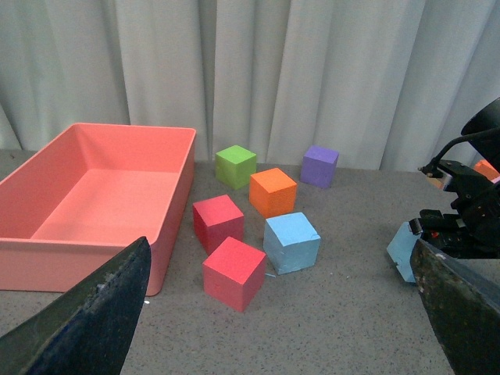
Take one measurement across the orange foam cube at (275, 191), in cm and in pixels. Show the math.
True size ≈ 9.1 cm
Opposite edges: (249, 198), (296, 187)
Size in pixels = sqrt((296 - 249)^2 + (198 - 187)^2) = 48 px
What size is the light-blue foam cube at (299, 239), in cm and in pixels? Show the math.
True size ≈ 8.6 cm
Opposite edges: (264, 249), (319, 235)
Size in pixels = sqrt((319 - 264)^2 + (249 - 235)^2) = 57 px
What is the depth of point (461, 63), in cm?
59.2
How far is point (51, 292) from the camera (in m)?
0.406
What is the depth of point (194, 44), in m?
0.593
